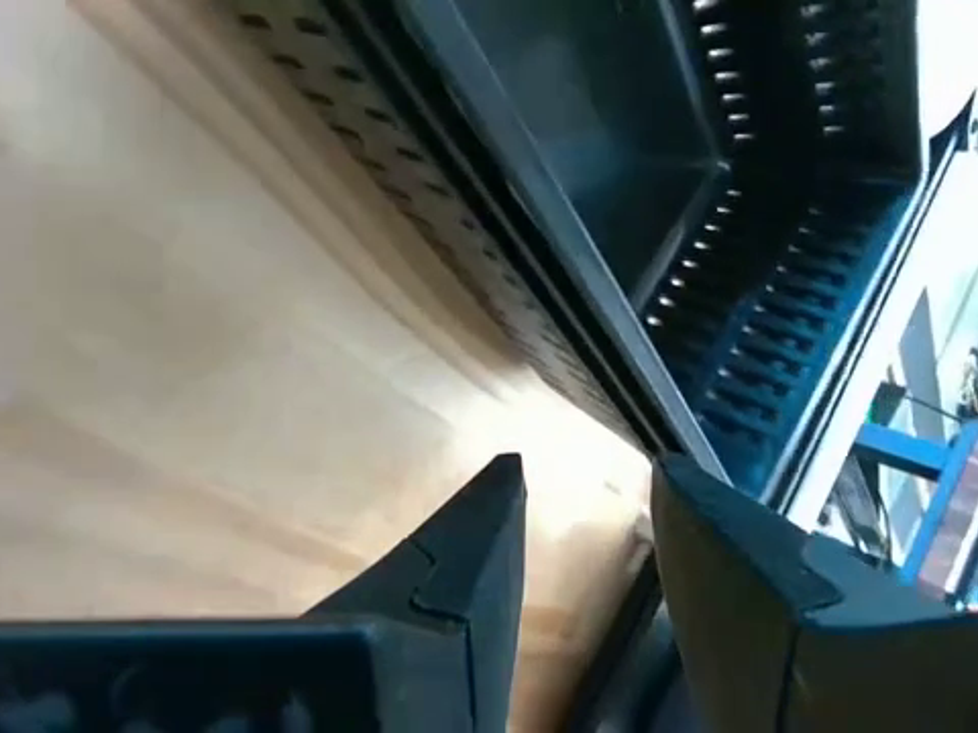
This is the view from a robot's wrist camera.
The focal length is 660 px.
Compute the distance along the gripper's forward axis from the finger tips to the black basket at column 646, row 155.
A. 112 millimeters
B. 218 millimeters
A
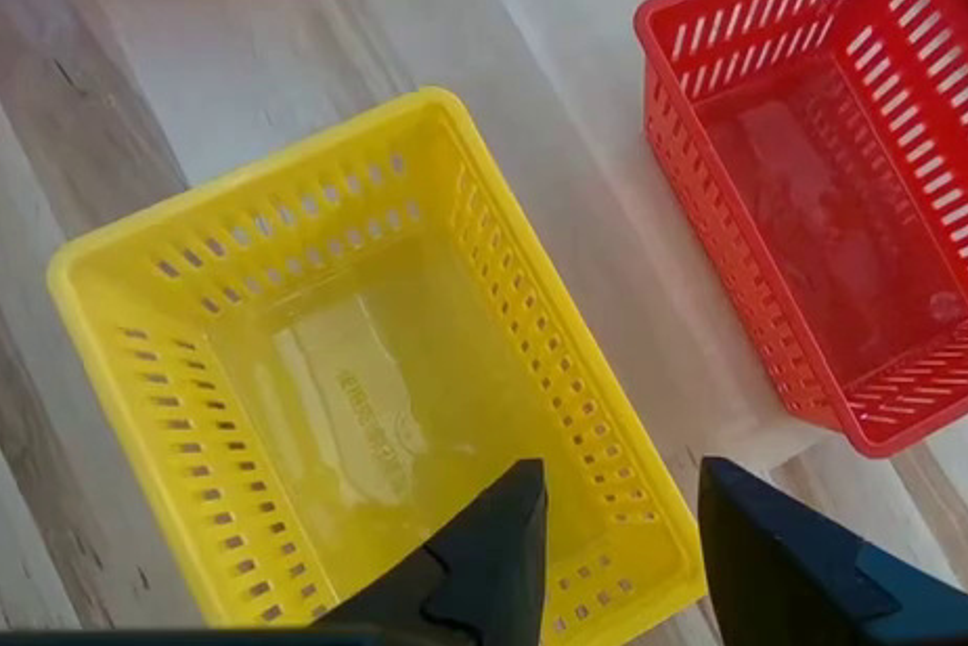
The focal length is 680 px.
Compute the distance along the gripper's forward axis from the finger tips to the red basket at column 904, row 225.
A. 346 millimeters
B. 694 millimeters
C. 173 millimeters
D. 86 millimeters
C
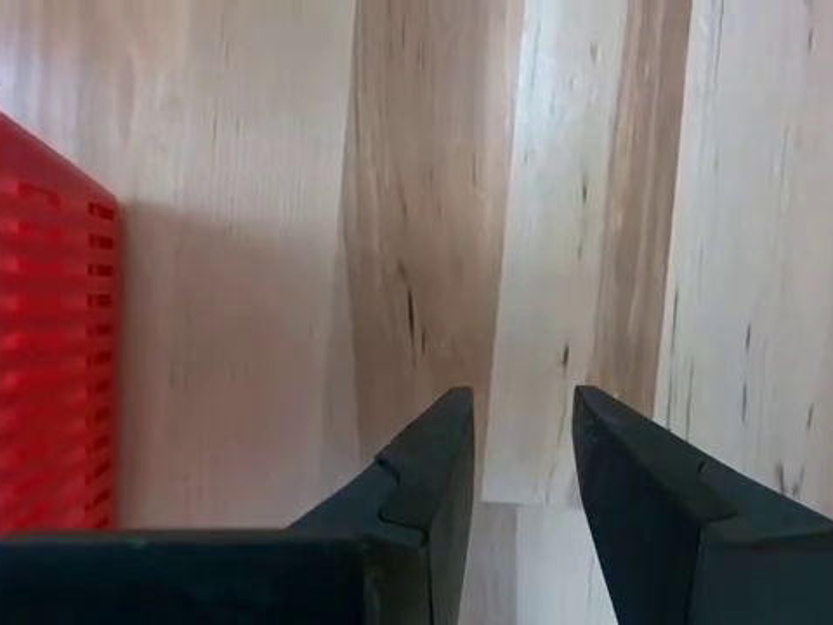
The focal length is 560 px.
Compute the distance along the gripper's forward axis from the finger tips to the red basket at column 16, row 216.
5 millimeters.
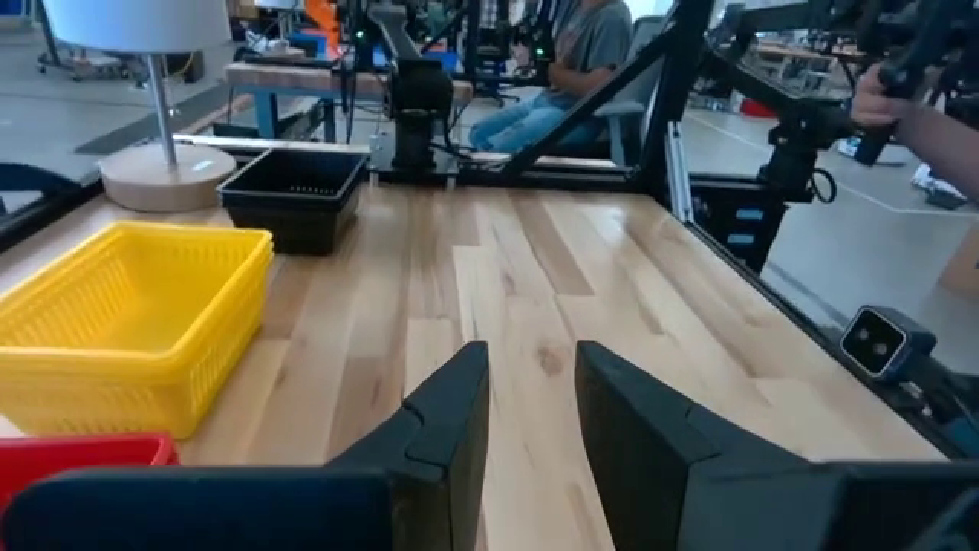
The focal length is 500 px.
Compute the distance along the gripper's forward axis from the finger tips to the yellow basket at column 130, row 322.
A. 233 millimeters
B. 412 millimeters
A
